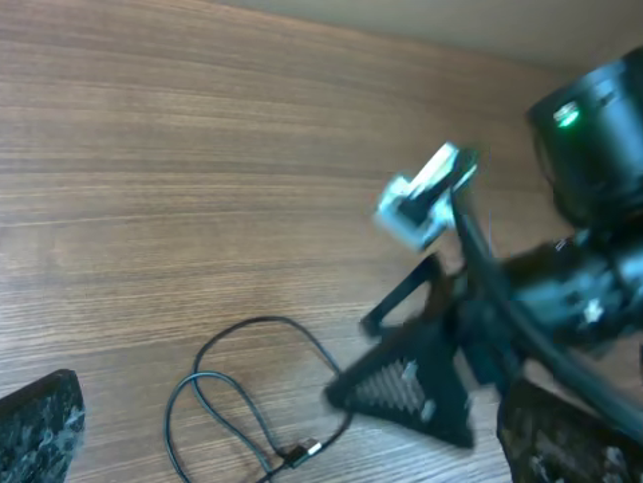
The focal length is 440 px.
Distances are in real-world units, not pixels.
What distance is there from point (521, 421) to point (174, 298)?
31.2 centimetres

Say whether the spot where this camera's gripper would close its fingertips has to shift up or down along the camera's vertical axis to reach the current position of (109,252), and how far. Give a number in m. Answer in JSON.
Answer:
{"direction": "up", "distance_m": 0.025}

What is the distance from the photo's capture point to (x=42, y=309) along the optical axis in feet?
1.020

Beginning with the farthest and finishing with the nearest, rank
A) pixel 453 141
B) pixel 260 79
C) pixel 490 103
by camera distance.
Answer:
1. pixel 490 103
2. pixel 453 141
3. pixel 260 79

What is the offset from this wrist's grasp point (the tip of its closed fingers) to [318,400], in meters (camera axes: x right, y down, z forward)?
(0.003, 0.103, 0.279)

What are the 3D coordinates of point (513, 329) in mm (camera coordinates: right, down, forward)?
(92, 42, 213)

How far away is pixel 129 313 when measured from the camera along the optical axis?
336mm

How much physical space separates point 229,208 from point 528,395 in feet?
1.156

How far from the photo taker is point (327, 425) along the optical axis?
1.207 ft

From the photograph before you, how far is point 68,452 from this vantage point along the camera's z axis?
0.285 ft

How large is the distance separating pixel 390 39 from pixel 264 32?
0.650ft

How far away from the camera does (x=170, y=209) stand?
38.5cm

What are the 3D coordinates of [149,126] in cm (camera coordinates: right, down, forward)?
(-16.6, -11.0, 40.8)

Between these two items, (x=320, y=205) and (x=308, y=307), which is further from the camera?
(x=320, y=205)

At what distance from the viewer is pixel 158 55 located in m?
0.446

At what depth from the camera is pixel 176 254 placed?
0.371 m

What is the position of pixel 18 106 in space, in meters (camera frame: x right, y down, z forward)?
(-0.266, -0.118, 0.363)

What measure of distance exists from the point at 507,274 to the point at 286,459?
22.3 centimetres

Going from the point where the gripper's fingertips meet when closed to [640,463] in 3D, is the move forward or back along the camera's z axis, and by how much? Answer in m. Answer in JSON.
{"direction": "back", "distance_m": 0.032}

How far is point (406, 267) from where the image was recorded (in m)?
0.472

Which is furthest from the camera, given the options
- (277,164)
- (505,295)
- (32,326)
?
(277,164)

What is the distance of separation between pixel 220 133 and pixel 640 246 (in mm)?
360

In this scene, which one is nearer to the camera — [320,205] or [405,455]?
[405,455]

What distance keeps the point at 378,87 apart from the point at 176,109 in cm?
27.0

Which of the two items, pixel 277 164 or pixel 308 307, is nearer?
pixel 308 307

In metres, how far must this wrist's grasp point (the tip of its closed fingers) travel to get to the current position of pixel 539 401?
0.049

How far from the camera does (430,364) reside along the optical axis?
0.212 m
